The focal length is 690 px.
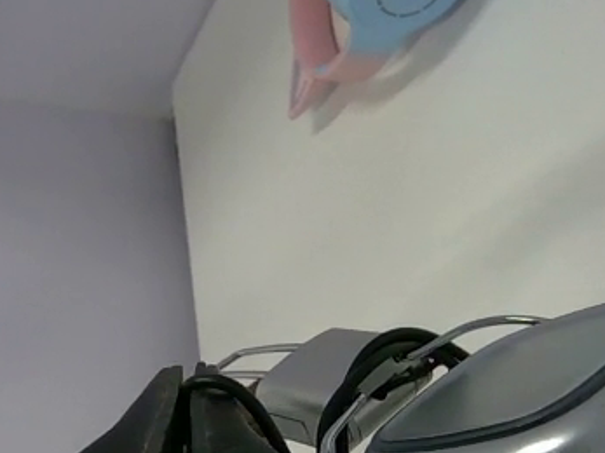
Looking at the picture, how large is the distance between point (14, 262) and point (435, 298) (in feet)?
1.669

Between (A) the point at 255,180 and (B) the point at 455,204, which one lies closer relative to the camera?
(B) the point at 455,204

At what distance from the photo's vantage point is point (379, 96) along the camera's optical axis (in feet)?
1.454

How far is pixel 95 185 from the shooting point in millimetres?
801

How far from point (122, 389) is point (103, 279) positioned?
127 millimetres

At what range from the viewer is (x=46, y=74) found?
0.757 meters

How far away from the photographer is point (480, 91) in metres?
0.366

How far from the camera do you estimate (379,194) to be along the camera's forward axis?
43.5 cm

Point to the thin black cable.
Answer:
[229, 391]

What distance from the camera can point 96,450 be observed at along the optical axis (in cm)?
9.2

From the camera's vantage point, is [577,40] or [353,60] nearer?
[577,40]

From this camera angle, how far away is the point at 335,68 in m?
0.417

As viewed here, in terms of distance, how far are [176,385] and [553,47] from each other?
0.264 m

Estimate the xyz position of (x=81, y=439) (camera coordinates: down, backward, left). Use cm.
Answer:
(21.8, -66.7, 22.6)

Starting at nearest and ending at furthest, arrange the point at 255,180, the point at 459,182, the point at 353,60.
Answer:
the point at 459,182
the point at 353,60
the point at 255,180

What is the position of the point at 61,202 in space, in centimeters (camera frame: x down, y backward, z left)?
(-2.8, -77.2, 27.6)

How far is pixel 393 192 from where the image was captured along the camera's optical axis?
16.63 inches

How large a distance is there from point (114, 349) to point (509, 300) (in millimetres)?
502
